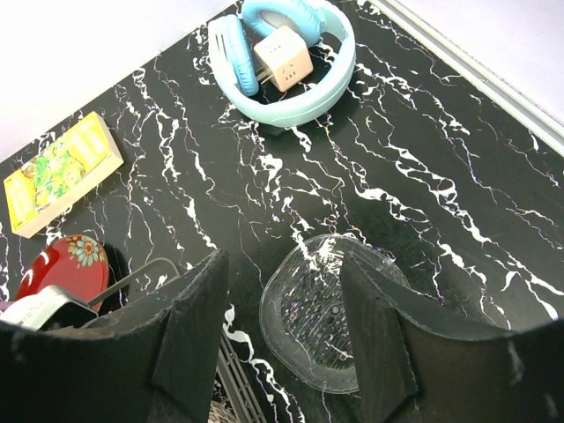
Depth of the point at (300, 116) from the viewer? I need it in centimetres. 44.4 centimetres
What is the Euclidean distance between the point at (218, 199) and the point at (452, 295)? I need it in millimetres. 301 millimetres
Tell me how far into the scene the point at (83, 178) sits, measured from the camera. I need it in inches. 20.8 inches
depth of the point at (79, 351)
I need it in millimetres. 45 millimetres
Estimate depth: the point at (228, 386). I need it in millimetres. 351 millimetres
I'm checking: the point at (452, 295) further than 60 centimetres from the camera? no
